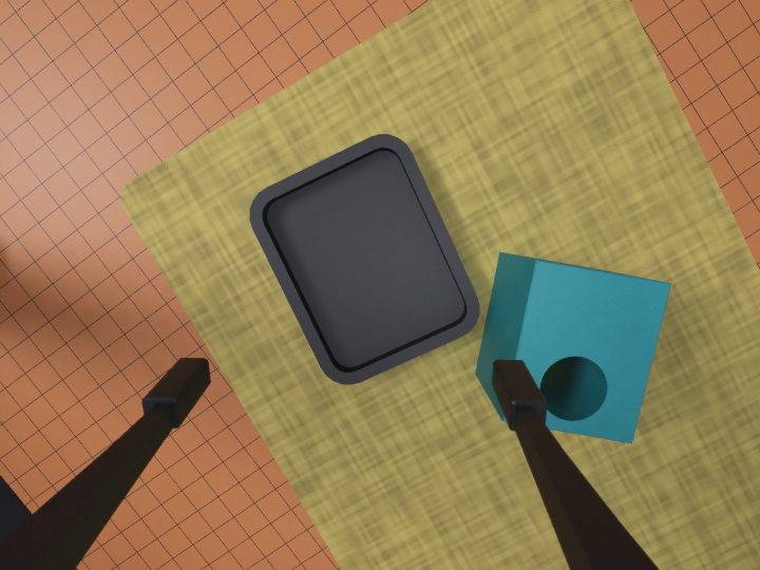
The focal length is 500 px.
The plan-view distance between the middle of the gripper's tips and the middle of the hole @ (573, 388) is 9.1 centimetres.
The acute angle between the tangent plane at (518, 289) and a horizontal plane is 90 deg.
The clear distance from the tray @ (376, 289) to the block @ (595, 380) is 0.7 centimetres.
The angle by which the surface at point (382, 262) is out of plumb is 90 deg.
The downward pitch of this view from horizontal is 83 deg.
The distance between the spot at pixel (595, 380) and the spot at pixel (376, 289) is 11.6 centimetres.
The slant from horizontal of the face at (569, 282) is 0 deg.
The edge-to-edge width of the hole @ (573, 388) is 2.8 centimetres.
